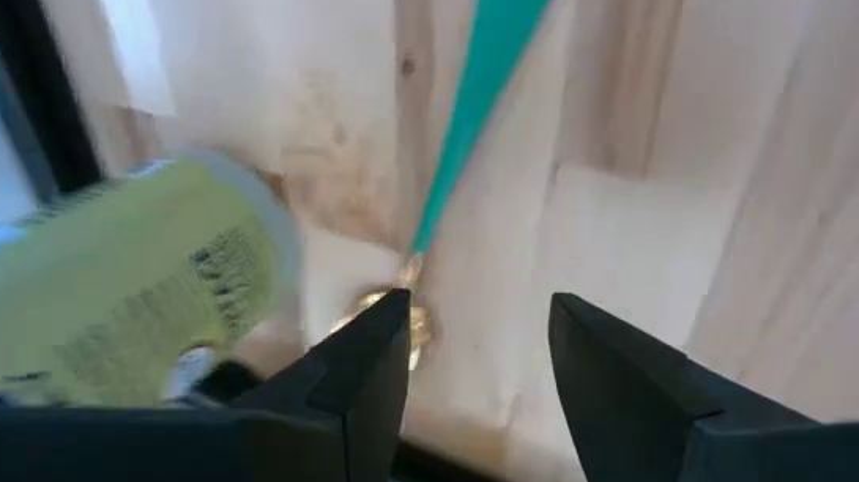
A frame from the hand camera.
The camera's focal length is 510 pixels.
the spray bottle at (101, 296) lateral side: Left.
